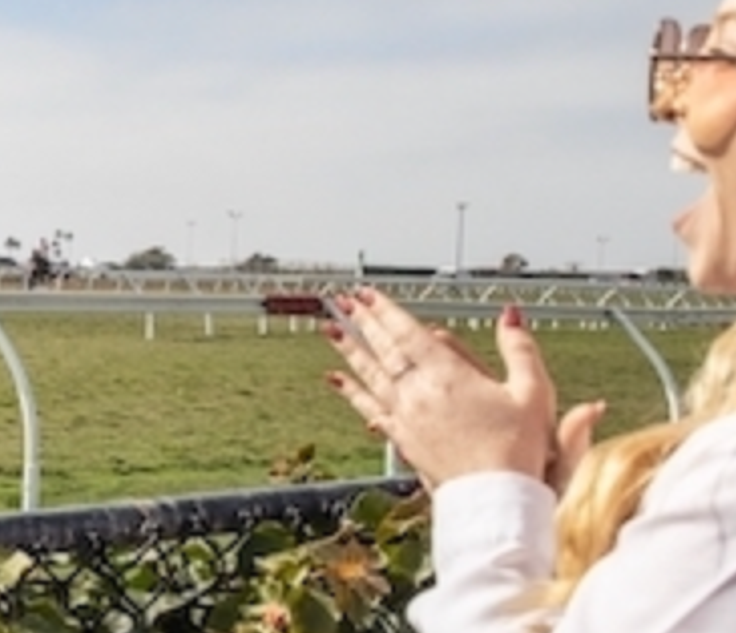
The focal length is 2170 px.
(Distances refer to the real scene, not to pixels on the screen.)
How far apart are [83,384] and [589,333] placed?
43.2 ft

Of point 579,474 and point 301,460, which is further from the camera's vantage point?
point 301,460

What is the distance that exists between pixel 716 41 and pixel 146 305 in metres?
3.11

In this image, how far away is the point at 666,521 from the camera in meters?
1.13

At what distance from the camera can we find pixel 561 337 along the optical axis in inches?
245

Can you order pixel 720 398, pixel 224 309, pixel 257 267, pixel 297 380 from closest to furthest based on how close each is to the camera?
pixel 720 398 → pixel 224 309 → pixel 297 380 → pixel 257 267

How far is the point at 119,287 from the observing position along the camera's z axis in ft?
111

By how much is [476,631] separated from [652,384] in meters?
3.74

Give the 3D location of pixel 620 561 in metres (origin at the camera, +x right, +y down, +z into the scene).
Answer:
(0.13, 0.13, 1.15)

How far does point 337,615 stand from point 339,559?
71 millimetres

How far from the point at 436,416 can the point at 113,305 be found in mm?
3041

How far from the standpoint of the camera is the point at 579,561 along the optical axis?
126 cm

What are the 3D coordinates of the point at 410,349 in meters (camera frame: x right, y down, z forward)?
(0.03, 0.02, 1.40)

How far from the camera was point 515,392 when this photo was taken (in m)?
1.39

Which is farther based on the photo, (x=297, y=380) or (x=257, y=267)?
(x=257, y=267)

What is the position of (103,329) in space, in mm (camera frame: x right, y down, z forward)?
(-3791, 190, 31317)

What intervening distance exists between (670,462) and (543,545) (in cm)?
13

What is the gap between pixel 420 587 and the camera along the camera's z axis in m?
2.47

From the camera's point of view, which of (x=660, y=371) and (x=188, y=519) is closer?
(x=188, y=519)

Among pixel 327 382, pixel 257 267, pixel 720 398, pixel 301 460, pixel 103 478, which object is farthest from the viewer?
pixel 257 267

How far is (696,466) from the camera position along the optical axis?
1141 millimetres

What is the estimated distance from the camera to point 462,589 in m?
1.27

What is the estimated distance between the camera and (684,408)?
140 cm
